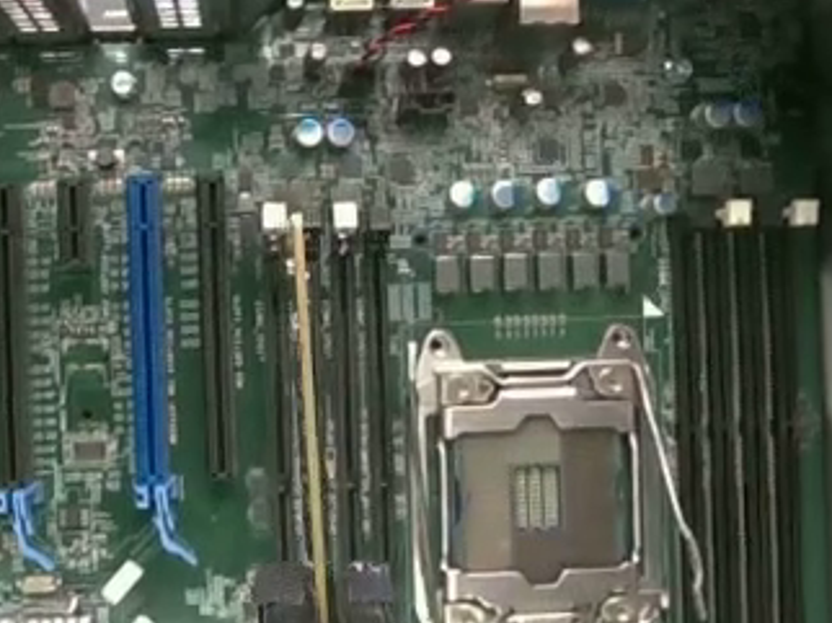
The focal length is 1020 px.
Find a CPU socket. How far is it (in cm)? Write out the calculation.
Pixel: (533, 492)
Edge pixels: (411, 498), (644, 492)
Size in the image = √((644 - 411)² + (498 - 492)²) = 233 px
Physical size ≈ 7.1 cm
Distance = focal length · physical size / size in the image = 1020 · 7.1 / 233 = 31.1 cm
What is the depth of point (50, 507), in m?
0.309
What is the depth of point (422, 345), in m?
0.311
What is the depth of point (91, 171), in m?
0.310
